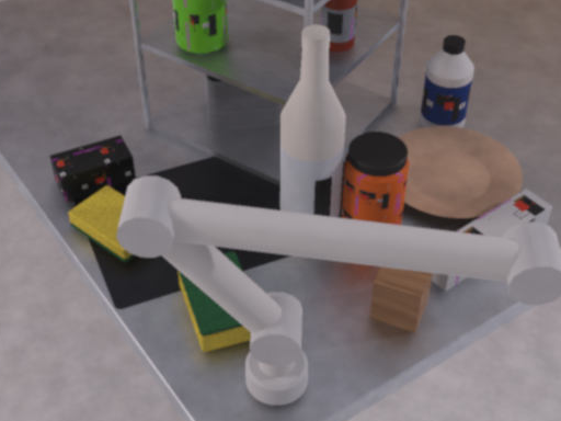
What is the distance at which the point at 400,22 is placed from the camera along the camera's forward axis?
1275 millimetres

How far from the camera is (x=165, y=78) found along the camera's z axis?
142.9 cm

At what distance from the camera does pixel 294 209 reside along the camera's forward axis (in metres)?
1.112

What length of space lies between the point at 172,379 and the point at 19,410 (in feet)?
3.783

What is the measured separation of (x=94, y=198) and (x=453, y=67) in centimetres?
52.4

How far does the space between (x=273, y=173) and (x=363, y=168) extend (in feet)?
0.700

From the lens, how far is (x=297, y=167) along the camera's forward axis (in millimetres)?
1062

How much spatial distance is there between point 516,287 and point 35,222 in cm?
187.1

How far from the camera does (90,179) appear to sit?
121.3 cm

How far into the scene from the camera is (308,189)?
1080 mm

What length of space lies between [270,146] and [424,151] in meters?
0.220

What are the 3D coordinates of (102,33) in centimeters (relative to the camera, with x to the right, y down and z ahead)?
(-30.4, -30.2, 152.5)

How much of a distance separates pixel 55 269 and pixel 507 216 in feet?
4.881

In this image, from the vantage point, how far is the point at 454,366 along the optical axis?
6.972ft

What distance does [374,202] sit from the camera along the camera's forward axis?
1089 millimetres

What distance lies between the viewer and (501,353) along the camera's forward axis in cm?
215.4

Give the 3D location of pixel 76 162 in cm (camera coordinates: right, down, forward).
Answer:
(-27.7, -6.4, 121.0)

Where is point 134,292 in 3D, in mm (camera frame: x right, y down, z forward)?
(-180, 100, 1102)
